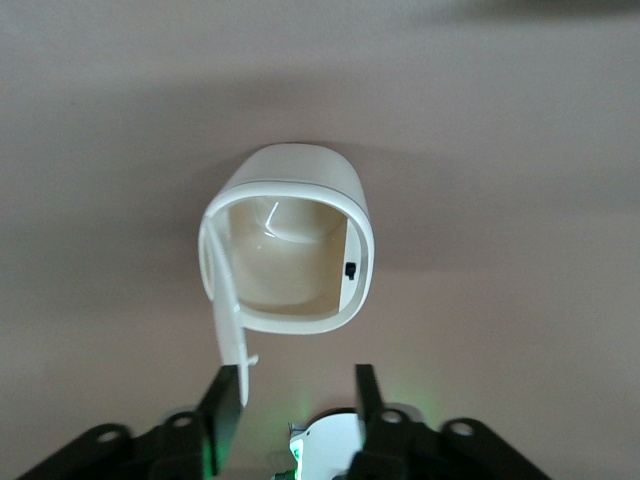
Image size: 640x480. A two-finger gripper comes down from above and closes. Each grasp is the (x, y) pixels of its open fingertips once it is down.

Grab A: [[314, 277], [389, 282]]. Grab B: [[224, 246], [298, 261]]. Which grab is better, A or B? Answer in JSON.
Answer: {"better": "A", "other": "too_narrow"}

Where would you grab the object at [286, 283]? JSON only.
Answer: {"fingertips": [[189, 204], [262, 221]]}

